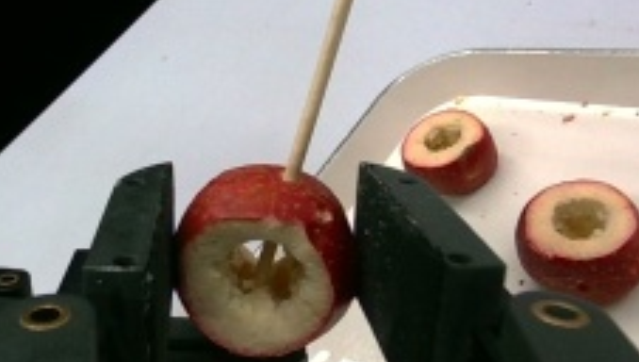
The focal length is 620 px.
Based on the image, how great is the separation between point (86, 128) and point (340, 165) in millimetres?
247

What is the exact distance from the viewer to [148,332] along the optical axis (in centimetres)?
6.7

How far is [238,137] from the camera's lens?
0.31 m

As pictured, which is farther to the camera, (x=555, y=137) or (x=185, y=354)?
(x=555, y=137)

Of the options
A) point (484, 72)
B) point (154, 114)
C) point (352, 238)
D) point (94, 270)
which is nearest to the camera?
point (94, 270)

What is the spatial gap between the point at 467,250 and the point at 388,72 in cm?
22.7

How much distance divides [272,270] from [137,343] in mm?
24

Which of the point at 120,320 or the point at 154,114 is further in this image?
the point at 154,114

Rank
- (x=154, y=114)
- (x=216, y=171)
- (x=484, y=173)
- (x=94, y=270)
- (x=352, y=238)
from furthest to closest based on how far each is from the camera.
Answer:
(x=154, y=114) > (x=216, y=171) > (x=484, y=173) > (x=352, y=238) > (x=94, y=270)

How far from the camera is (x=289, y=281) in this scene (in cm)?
8.5

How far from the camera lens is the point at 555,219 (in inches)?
6.86

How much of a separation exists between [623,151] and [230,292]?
0.16 m

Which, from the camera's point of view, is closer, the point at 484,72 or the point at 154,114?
the point at 484,72

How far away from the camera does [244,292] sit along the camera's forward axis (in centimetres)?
8.4

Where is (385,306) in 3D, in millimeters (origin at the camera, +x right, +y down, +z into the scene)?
(9, 17, 87)

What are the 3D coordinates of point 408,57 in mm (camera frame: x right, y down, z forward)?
(40, -57, 294)

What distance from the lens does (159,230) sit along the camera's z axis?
0.251 ft

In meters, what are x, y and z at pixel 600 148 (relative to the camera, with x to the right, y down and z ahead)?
(0.085, -0.010, 0.207)

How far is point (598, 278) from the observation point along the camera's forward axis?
16.1 centimetres

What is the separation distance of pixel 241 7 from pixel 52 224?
0.20m

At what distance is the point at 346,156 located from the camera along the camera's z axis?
0.783 ft

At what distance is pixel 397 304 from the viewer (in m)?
0.08
